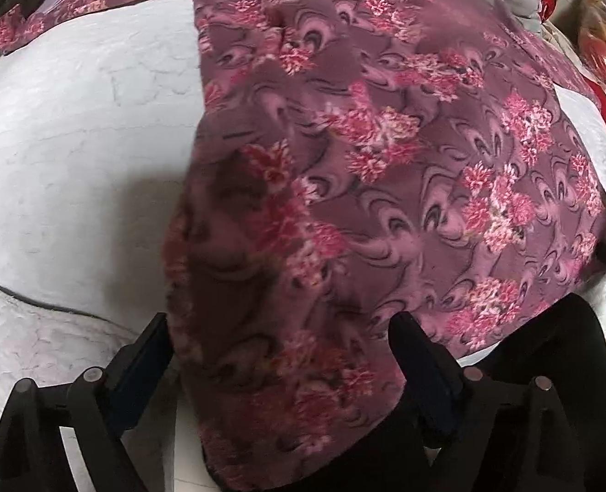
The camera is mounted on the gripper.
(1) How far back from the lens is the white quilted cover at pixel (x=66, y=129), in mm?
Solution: 123 millimeters
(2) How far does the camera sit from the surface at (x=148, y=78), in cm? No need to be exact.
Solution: 13 centimeters
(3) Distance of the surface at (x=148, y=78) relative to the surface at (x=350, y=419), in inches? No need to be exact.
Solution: 8 inches
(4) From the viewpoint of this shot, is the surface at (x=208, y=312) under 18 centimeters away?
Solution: yes
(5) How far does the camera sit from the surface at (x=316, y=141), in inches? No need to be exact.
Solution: 5 inches
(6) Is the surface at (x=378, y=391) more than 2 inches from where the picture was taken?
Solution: yes
